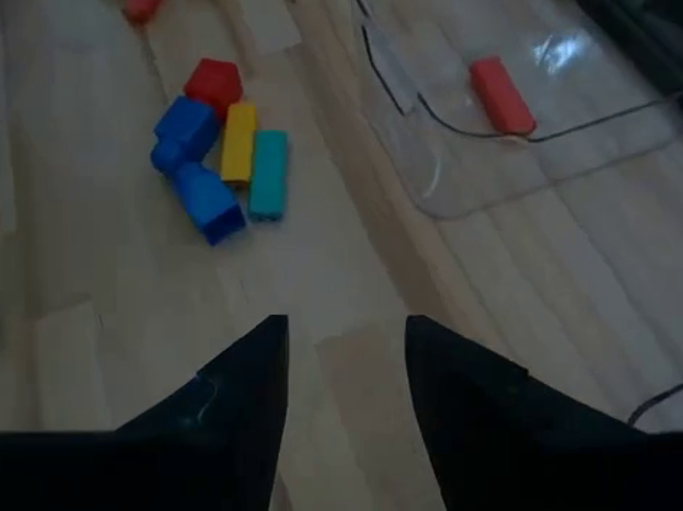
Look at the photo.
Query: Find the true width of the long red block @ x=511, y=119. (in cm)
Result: It measures about 2.7 centimeters.
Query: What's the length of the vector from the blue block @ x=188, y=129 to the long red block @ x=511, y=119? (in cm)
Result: Around 24.6 centimeters, point to point.
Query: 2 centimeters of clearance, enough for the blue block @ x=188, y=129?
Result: No
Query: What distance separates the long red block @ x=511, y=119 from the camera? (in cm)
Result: Depth: 35.7 centimeters.
